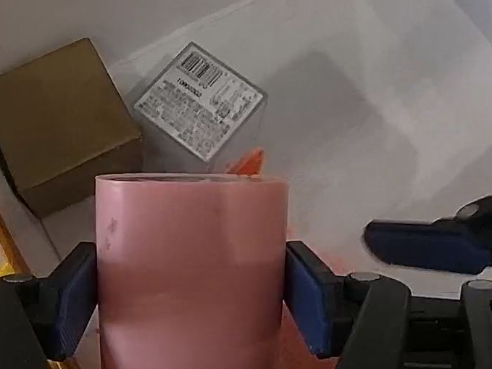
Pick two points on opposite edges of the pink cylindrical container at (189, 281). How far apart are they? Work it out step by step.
Real size ≈ 4.6 cm
Edge pixels: (98, 289), (283, 289)
Size in the image = 283 − 98 = 185 px
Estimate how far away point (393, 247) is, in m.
0.183
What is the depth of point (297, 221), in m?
0.260
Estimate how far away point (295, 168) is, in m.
0.271
